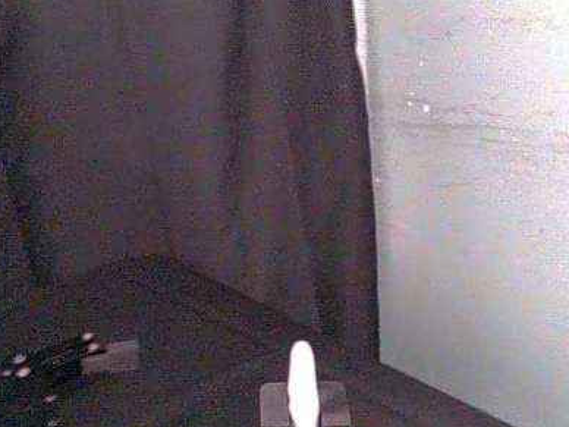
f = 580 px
How far is the spot at (16,24) away from the spot at (264,25) (inches)? Use a full sentence.
Answer: The actual distance between the spot at (16,24) and the spot at (264,25) is close to 12.5 inches.
How far is the spot at (439,170) away from the spot at (37,122) (inches)? Use a full sentence.
Answer: The actual distance between the spot at (439,170) and the spot at (37,122) is close to 20.8 inches.
How far is the spot at (335,30) away from the spot at (260,166) (inches)? Use a full sentence.
Answer: The actual distance between the spot at (335,30) and the spot at (260,166) is close to 8.7 inches.
Estimate depth: the spot at (16,24). [inches] Use a full sentence.
Answer: The picture puts the spot at (16,24) at a depth of 25.7 inches.
Tell me how far into the scene the spot at (37,122) sits, measured from the camera. [inches] Use a full sentence.
Answer: Along the camera's viewing axis, the spot at (37,122) is 27.6 inches out.
Find the distance between the spot at (335,30) and the camera. [inches] Use a full sentence.
Answer: In camera coordinates, the spot at (335,30) has a depth of 31.0 inches.
